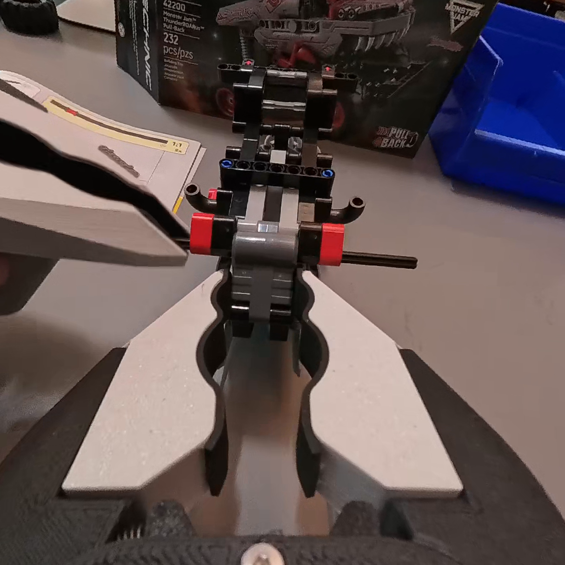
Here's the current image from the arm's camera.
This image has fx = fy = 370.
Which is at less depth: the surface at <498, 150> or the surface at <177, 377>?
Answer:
The surface at <177, 377> is closer.
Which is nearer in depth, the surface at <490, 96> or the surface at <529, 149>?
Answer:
That would be the surface at <529, 149>.
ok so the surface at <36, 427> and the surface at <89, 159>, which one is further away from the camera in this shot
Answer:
The surface at <89, 159>, I'd say.
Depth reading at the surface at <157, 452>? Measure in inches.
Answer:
It's 2.6 inches away.
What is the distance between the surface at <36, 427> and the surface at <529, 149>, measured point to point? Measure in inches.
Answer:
It's about 16.4 inches.
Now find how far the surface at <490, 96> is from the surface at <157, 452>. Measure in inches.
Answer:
Looks like 26.9 inches.
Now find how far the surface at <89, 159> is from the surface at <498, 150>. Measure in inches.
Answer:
Approximately 14.0 inches.
